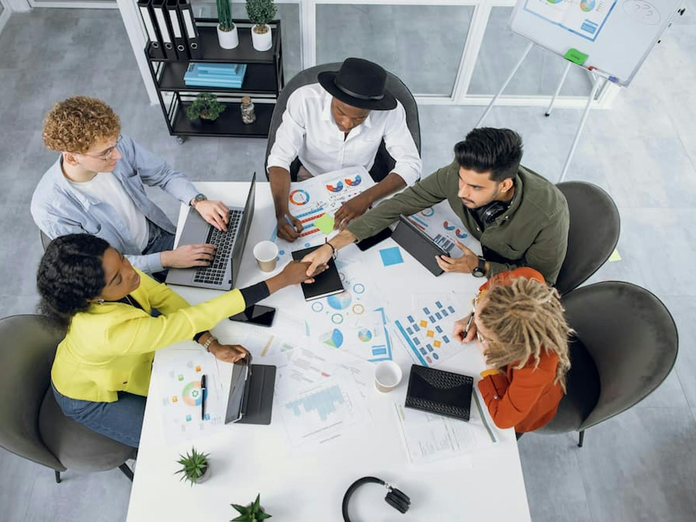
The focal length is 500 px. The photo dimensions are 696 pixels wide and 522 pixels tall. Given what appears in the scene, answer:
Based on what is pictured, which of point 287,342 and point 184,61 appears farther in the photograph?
point 184,61

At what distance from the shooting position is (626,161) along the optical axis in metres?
3.66

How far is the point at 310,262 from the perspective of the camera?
6.27 ft

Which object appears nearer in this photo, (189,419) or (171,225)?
(189,419)

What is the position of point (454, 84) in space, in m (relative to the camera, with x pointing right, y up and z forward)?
(0.80, 1.33, 3.82)

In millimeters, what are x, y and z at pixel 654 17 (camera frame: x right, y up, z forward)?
(1516, 1206, 2545)

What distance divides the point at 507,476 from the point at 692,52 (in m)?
4.42

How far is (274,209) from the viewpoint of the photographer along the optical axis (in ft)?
7.12

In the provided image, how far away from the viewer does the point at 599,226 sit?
205 centimetres

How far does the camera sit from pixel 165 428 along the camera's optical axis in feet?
5.24

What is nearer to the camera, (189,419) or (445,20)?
(189,419)

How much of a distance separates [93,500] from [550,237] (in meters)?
2.25

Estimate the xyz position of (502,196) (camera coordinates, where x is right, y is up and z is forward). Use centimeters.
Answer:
(58, 24, 193)

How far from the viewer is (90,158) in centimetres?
179

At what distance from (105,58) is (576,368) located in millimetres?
4009

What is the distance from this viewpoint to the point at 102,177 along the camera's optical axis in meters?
1.98

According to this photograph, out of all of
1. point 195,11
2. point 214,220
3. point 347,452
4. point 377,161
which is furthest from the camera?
point 195,11

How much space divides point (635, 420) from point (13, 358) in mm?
2799

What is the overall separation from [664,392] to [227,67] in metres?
3.12

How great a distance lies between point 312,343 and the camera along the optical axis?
179 centimetres

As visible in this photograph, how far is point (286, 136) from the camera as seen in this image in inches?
94.2

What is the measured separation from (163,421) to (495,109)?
3.32 metres

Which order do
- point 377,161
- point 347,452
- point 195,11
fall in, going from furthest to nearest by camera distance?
point 195,11 > point 377,161 > point 347,452
